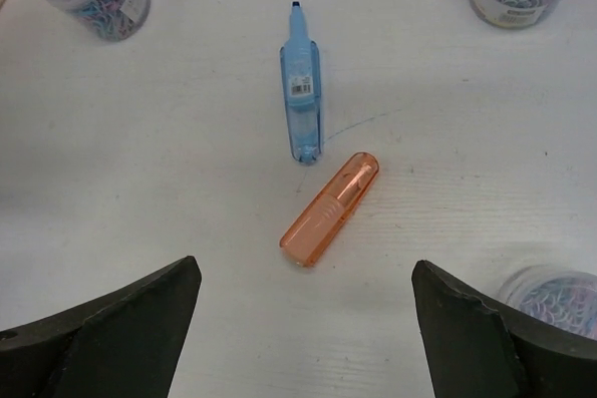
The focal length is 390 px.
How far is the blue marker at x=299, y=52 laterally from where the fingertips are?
1.0 cm left

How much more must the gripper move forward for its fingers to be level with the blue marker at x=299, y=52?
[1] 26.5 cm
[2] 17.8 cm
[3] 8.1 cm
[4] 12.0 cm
[2] 17.8 cm

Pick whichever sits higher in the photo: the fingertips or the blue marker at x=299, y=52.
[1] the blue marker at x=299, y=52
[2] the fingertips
[1] the blue marker at x=299, y=52

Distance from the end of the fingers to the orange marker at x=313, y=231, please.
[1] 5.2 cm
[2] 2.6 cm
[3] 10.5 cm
[3] 10.5 cm

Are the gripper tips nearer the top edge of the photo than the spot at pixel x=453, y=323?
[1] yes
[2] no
[1] yes

